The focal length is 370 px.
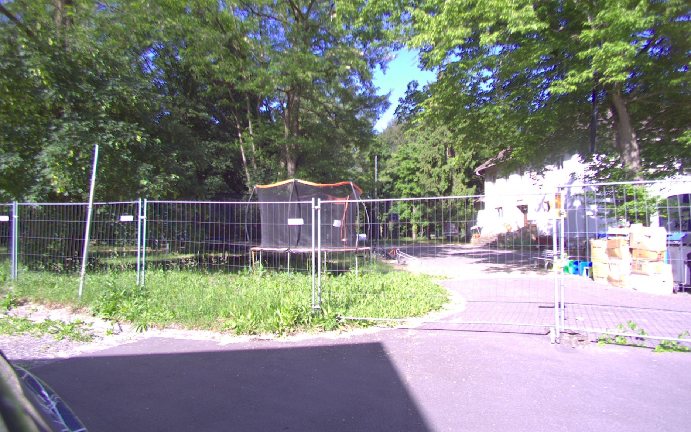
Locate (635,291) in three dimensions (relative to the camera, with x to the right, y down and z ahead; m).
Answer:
(6.91, 1.75, 8.88)

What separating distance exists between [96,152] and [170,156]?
2.99 m

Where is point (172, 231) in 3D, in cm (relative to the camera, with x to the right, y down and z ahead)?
(-476, 42, 1007)

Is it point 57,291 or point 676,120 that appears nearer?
point 57,291

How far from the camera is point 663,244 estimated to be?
8.79 m

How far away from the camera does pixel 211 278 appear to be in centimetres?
994

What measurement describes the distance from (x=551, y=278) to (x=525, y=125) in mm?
4740

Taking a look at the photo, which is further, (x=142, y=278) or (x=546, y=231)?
(x=546, y=231)

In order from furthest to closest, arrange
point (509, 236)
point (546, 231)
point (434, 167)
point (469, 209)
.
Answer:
point (469, 209) > point (434, 167) > point (509, 236) > point (546, 231)

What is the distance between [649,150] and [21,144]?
55.9 feet

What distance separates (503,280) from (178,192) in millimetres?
9364

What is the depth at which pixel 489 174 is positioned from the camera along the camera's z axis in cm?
3760

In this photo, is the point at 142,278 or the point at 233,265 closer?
the point at 142,278

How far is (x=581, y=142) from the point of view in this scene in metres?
14.0

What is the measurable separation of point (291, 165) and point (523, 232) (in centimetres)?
1996

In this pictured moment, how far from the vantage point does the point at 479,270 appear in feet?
48.0

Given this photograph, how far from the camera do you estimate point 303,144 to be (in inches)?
702

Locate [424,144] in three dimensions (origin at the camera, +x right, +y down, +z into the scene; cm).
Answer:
(862, -755, 4020)

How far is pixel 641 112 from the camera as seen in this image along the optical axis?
13.1 m

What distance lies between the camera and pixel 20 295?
7.12 meters

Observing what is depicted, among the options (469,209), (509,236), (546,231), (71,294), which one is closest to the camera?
(71,294)

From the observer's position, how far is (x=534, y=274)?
41.1 ft

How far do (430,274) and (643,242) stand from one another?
19.1 ft
